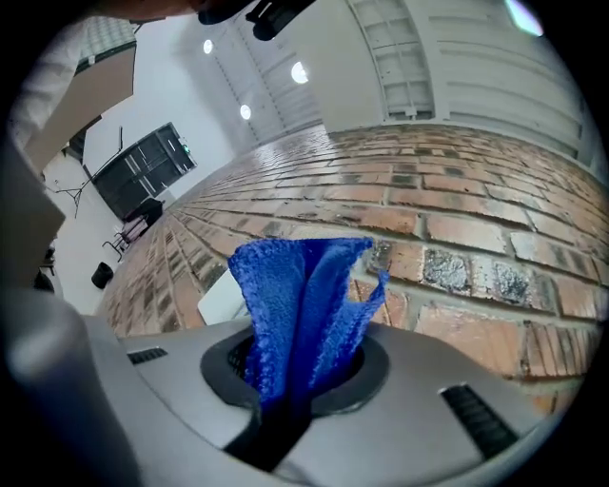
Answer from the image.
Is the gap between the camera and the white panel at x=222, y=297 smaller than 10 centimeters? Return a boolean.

False

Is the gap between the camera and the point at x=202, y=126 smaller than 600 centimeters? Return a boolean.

True

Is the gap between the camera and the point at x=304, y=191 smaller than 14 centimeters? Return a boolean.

False

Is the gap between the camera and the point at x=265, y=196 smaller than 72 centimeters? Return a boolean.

True

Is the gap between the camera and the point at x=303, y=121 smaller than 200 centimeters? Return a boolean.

False

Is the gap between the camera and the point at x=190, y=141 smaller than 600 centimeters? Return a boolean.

True

